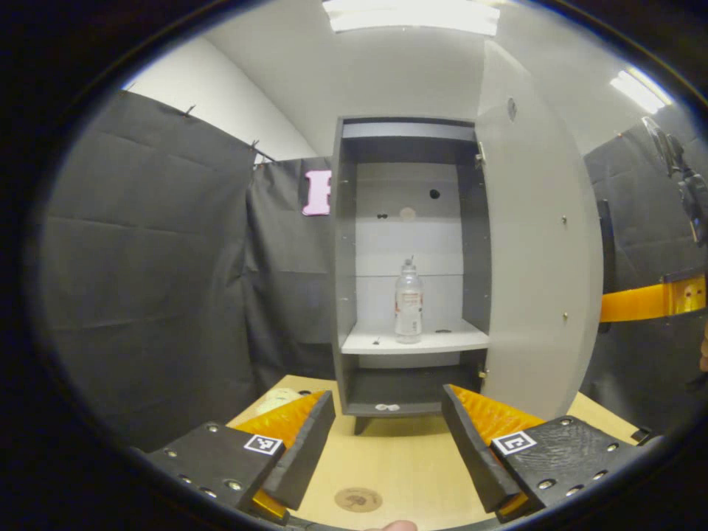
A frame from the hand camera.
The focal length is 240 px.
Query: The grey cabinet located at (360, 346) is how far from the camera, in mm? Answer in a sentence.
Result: I'd estimate 544 millimetres.
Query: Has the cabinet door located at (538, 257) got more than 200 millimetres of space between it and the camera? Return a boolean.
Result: true
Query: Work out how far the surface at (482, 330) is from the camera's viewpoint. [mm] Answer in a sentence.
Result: It's 544 millimetres away.
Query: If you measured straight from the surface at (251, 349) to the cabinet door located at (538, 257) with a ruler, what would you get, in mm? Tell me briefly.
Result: ~1414 millimetres
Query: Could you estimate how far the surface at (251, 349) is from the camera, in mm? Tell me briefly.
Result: Maybe 1213 millimetres.
